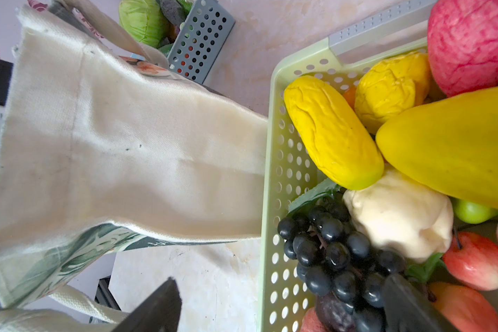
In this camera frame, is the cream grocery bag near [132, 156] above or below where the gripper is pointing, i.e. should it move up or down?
up

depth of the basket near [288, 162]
approx. 9.4 in

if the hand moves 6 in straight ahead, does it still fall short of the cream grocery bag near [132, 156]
no

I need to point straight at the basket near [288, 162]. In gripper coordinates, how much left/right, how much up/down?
right 0.3 in, down 1.0 in

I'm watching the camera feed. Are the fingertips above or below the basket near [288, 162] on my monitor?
below

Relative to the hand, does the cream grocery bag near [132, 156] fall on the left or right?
left

